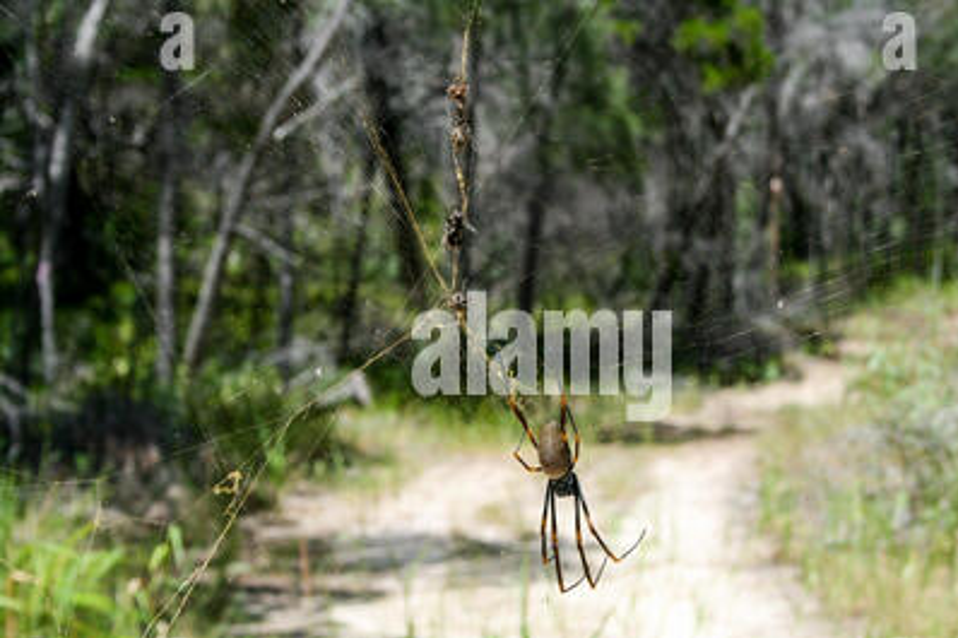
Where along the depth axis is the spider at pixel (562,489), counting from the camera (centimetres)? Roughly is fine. 80
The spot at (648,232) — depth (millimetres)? 907
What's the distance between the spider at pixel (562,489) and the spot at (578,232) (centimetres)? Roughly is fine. 19
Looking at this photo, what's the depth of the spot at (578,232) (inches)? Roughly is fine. 36
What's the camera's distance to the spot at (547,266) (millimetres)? 910
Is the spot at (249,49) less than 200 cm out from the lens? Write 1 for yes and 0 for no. 1
